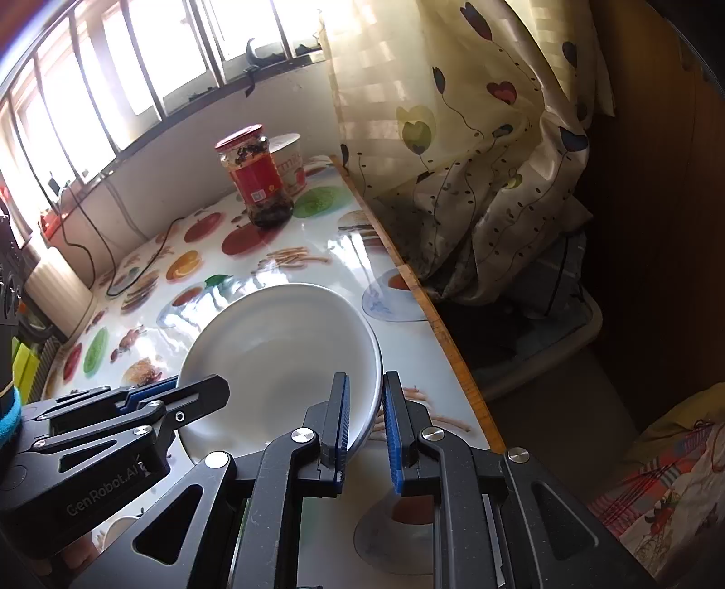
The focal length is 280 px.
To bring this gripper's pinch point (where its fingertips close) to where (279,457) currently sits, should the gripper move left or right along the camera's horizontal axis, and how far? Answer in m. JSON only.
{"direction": "left", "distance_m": 0.024}

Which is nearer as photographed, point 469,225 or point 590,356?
point 469,225

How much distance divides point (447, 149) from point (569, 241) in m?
0.345

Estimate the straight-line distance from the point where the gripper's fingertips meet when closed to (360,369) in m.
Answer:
0.007

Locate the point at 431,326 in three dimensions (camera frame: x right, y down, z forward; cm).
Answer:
(5.1, 1.4, 20.0)

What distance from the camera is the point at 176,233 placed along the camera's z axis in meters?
0.463

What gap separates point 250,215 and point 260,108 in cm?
27.3

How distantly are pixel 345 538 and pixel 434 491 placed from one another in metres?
0.104

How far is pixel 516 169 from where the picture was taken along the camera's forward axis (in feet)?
1.107

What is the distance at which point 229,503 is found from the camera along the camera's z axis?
2.16 inches

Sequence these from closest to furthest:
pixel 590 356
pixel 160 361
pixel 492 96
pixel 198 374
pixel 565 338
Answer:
pixel 198 374 → pixel 160 361 → pixel 492 96 → pixel 565 338 → pixel 590 356

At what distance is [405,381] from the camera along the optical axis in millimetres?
176

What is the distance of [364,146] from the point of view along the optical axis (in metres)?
0.406

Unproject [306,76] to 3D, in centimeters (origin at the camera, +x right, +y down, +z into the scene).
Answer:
(-10.5, -44.3, 39.0)

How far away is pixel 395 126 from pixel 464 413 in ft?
1.238

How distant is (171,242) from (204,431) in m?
0.469

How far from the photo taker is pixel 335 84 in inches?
13.70

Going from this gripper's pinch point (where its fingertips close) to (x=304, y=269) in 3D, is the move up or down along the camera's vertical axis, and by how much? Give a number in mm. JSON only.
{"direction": "up", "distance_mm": 75}

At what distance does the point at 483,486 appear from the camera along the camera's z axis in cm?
6.2

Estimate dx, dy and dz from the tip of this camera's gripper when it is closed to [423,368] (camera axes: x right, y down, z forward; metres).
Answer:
(0.040, 0.004, 0.051)

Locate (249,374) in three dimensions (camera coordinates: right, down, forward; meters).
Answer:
(-0.067, 0.040, 0.155)

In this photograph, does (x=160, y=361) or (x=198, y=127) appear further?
(x=198, y=127)

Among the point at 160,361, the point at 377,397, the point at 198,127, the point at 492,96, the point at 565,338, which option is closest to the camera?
the point at 377,397

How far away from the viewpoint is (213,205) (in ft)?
1.604

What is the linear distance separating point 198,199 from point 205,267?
0.284 meters

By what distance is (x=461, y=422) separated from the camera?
5.97 inches
